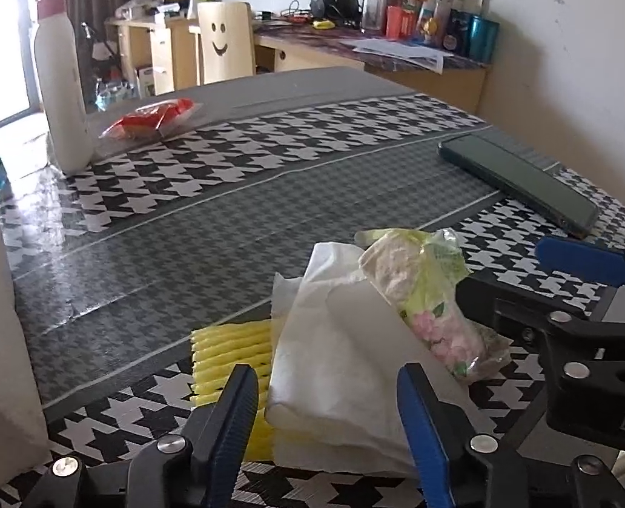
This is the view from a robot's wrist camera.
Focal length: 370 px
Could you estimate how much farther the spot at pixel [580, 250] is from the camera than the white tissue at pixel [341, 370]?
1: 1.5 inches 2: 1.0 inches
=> 2
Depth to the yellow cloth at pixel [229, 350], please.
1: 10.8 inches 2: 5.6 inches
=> 2
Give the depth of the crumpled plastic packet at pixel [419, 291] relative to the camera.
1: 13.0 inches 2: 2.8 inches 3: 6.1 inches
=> 3
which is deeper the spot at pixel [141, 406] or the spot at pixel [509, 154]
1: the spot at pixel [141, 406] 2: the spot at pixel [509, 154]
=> 2
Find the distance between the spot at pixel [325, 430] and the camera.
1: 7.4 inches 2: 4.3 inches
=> 2
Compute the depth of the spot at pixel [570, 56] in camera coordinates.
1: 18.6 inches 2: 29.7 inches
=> 2
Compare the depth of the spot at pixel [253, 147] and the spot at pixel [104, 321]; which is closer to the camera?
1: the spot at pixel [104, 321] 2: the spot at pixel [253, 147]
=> 1
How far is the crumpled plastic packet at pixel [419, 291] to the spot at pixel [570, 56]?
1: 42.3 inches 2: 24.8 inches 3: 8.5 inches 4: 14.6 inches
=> 1
